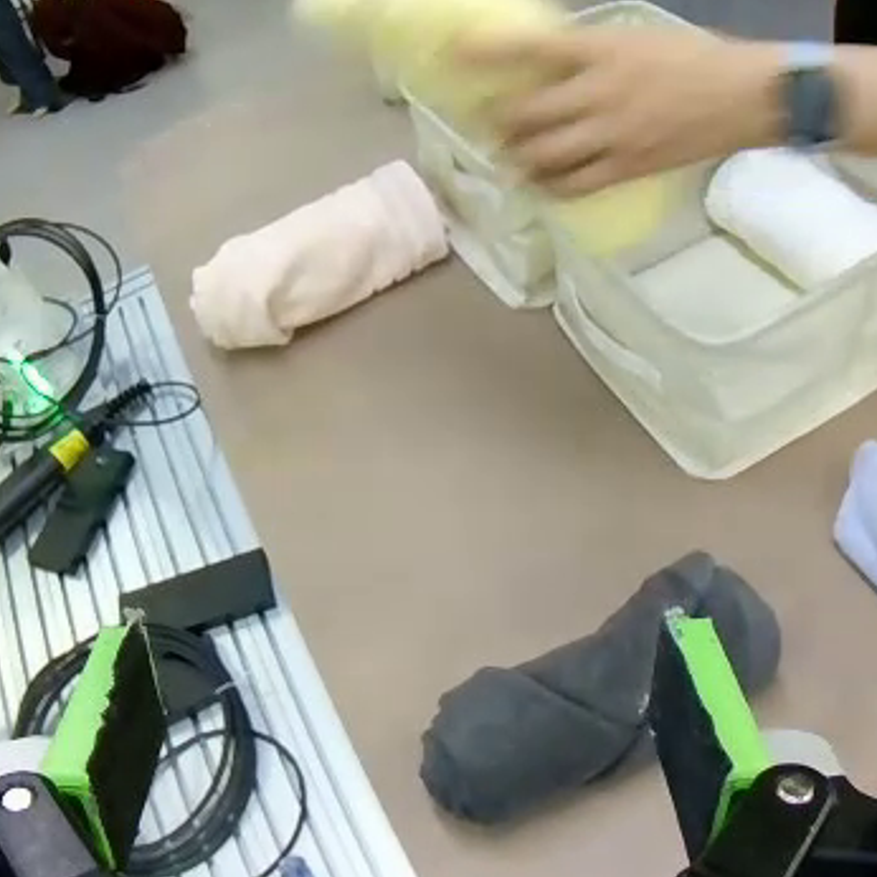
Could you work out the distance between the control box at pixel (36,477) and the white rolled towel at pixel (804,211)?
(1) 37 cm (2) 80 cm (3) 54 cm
2
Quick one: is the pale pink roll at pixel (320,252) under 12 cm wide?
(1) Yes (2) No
1
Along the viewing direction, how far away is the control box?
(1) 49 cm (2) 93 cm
2
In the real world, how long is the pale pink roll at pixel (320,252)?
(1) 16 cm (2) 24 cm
2
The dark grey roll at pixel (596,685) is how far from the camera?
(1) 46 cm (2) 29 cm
1
